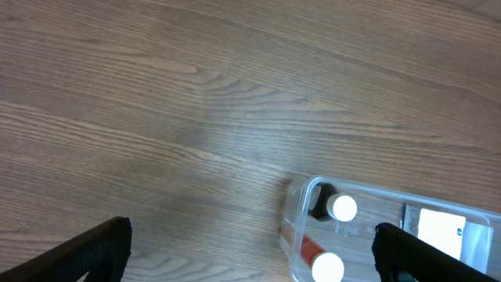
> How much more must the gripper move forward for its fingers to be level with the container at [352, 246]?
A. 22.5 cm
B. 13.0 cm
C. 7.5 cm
A
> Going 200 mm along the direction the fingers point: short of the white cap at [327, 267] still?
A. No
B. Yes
A
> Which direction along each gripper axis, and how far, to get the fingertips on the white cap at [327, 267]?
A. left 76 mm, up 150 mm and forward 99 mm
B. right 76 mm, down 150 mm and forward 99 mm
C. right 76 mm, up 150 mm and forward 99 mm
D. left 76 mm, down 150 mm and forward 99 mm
B
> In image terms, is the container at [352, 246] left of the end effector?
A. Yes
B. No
B
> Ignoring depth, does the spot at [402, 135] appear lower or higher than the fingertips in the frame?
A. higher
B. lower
A
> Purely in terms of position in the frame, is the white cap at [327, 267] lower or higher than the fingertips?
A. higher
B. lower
B
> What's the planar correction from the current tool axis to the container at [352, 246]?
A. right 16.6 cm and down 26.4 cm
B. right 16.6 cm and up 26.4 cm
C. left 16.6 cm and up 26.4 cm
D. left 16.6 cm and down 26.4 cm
A
